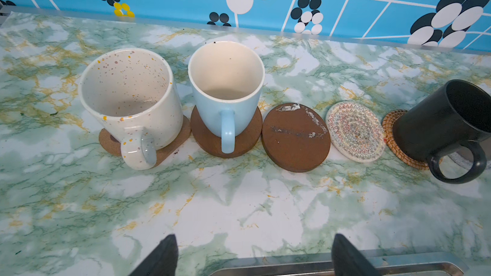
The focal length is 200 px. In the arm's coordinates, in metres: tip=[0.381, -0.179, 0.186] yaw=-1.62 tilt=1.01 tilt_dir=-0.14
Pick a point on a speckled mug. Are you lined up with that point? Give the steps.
Speckled mug: pixel (126, 98)
Going straight down, the gripper lands at: (230, 253)
Gap right in the image ≈ -0.152 m
Gap up in the image ≈ 0.172 m
Image right, in the arm's axes = (cos(yaw), sin(yaw)) = (cos(-1.62), sin(-1.62)) = (-0.049, -0.999)
Image up, in the arm's axes = (-sin(yaw), cos(yaw)) = (0.999, -0.049)
Move = gap right × image right + gap up × image up = -0.152 × (-0.049, -0.999) + 0.172 × (0.999, -0.049) = (0.179, 0.143) m
New position = tip + move = (0.381, -0.179) + (0.179, 0.143) = (0.560, -0.036) m
Length of the move = √(0.179² + 0.143²) = 0.229 m
Lined up (within 0.02 m)? 0.229 ≥ 0.02, so no
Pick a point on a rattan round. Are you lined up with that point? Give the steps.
Rattan round: pixel (388, 129)
Going straight down, the gripper lands at: (230, 253)
Gap right in the image ≈ 0.263 m
Gap up in the image ≈ 0.172 m
Image right, in the arm's axes = (cos(yaw), sin(yaw)) = (cos(-1.62), sin(-1.62)) = (-0.049, -0.999)
Image up, in the arm's axes = (-sin(yaw), cos(yaw)) = (0.999, -0.049)
Move = gap right × image right + gap up × image up = 0.263 × (-0.049, -0.999) + 0.172 × (0.999, -0.049) = (0.159, -0.271) m
New position = tip + move = (0.381, -0.179) + (0.159, -0.271) = (0.540, -0.450) m
Length of the move = √(0.159² + (-0.271)²) = 0.314 m
Lined up (within 0.02 m)? 0.314 ≥ 0.02, so no
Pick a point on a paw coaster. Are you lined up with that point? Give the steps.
Paw coaster: pixel (171, 148)
Going straight down, the gripper lands at: (230, 253)
Gap right in the image ≈ -0.090 m
Gap up in the image ≈ 0.121 m
Image right, in the arm's axes = (cos(yaw), sin(yaw)) = (cos(-1.62), sin(-1.62)) = (-0.049, -0.999)
Image up, in the arm's axes = (-sin(yaw), cos(yaw)) = (0.999, -0.049)
Move = gap right × image right + gap up × image up = -0.090 × (-0.049, -0.999) + 0.121 × (0.999, -0.049) = (0.125, 0.084) m
New position = tip + move = (0.381, -0.179) + (0.125, 0.084) = (0.506, -0.095) m
Length of the move = √(0.125² + 0.084²) = 0.151 m
Lined up (within 0.02 m)? 0.151 ≥ 0.02, so no
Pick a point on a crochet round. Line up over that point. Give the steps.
Crochet round: pixel (356, 131)
Going straight down, the gripper lands at: (230, 253)
Gap right in the image ≈ 0.199 m
Gap up in the image ≈ 0.164 m
Image right, in the arm's axes = (cos(yaw), sin(yaw)) = (cos(-1.62), sin(-1.62)) = (-0.049, -0.999)
Image up, in the arm's axes = (-sin(yaw), cos(yaw)) = (0.999, -0.049)
Move = gap right × image right + gap up × image up = 0.199 × (-0.049, -0.999) + 0.164 × (0.999, -0.049) = (0.154, -0.207) m
New position = tip + move = (0.381, -0.179) + (0.154, -0.207) = (0.535, -0.386) m
Length of the move = √(0.154² + (-0.207)²) = 0.258 m
Lined up to begin with (within 0.02 m)? 0.258 ≥ 0.02, so no
